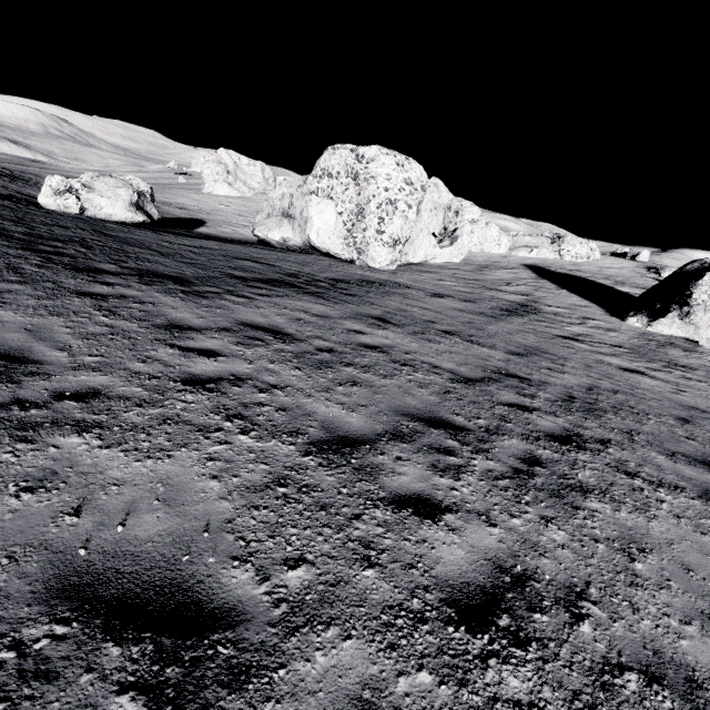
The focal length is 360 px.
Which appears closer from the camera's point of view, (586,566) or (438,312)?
(586,566)

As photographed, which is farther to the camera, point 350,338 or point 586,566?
point 350,338

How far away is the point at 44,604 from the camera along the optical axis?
2.11m

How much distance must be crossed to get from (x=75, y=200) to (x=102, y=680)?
2385cm

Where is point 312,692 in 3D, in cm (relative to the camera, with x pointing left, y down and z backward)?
(24, 192, -202)

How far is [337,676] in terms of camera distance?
6.95 ft

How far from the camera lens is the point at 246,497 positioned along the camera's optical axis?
3.21 meters

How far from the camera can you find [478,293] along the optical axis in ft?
69.3

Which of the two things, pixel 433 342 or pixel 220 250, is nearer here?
pixel 433 342

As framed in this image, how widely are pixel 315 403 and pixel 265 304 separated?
5113mm

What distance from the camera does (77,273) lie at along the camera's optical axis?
26.9ft

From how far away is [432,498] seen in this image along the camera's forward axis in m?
3.80

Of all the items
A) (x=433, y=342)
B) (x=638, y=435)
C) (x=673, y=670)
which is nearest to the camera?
(x=673, y=670)

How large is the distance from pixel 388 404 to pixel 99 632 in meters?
4.20

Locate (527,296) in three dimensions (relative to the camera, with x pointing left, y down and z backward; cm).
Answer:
(-1099, -371, -2262)

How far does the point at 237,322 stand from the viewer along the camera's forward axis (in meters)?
7.59

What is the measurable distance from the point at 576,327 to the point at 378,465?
17019mm

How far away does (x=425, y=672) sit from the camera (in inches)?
88.4

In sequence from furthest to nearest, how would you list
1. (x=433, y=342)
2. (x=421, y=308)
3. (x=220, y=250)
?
(x=220, y=250), (x=421, y=308), (x=433, y=342)

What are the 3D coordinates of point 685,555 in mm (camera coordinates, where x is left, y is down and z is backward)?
(-3657, 2219, -3934)

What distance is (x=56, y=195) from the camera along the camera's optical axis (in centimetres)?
1875

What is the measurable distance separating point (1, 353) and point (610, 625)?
703 cm

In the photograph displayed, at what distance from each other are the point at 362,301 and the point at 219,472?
10089 mm
